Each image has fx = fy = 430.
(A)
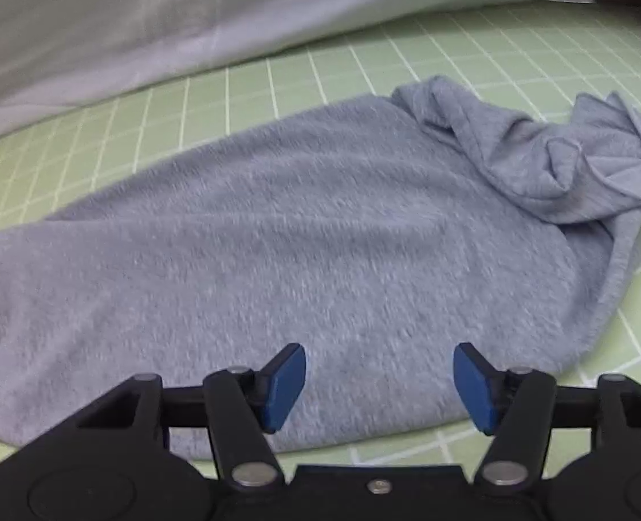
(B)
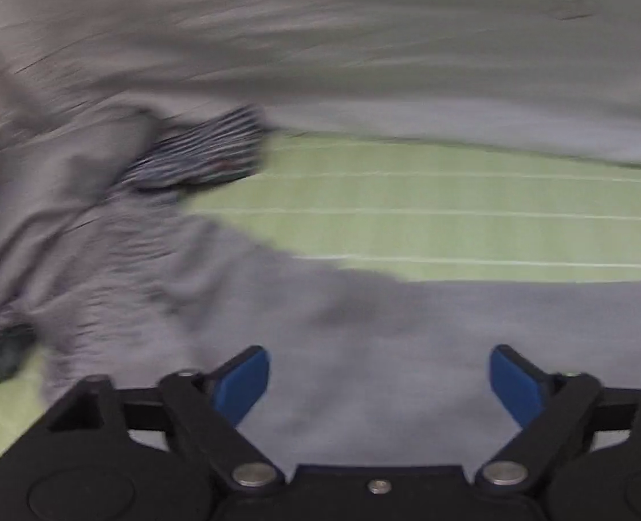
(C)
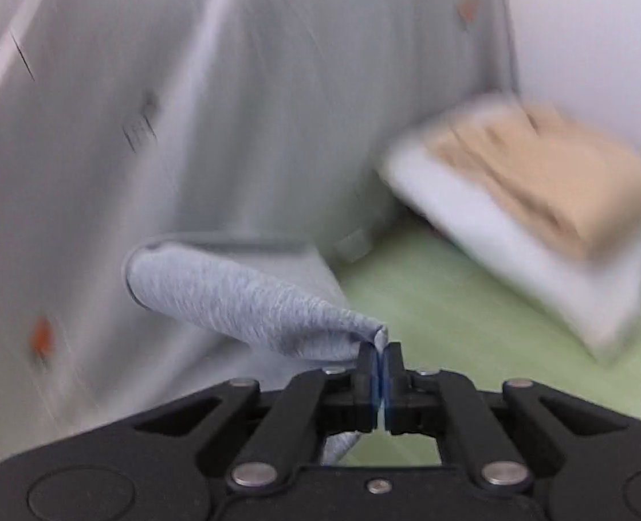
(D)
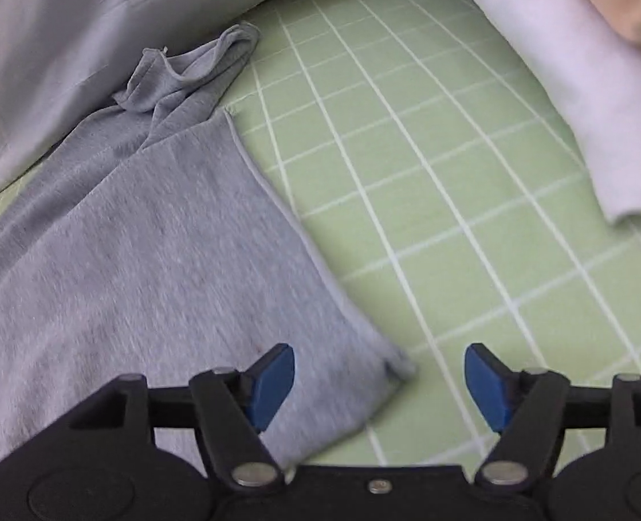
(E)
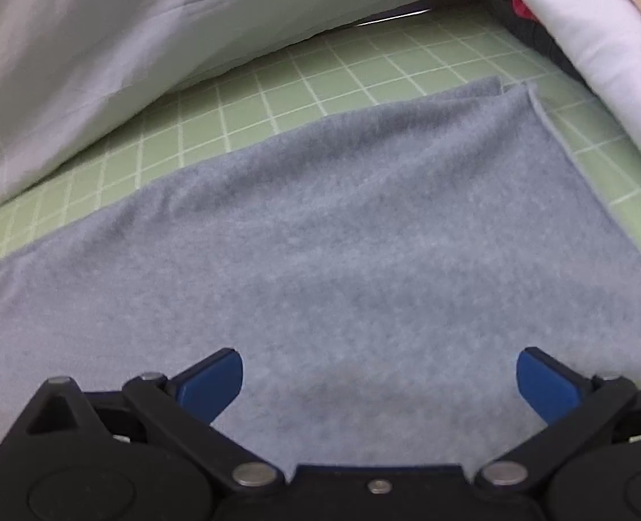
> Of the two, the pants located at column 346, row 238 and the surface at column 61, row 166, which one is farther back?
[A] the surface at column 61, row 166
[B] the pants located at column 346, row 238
A
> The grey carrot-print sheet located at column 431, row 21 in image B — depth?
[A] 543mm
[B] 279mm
B
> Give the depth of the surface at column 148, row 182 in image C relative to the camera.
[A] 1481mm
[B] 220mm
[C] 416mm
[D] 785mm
C
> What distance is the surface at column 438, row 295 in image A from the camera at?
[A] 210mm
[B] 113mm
A
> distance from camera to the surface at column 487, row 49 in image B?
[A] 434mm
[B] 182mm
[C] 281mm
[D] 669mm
C
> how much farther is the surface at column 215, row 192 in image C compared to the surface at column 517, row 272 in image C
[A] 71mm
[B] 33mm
A
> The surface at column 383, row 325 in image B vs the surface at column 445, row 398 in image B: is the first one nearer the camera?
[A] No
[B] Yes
A
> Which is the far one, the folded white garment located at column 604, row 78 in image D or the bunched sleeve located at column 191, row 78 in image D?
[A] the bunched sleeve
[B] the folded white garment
A
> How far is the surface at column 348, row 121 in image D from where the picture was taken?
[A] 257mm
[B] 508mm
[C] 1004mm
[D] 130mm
A
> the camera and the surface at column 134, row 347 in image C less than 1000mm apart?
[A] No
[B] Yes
B
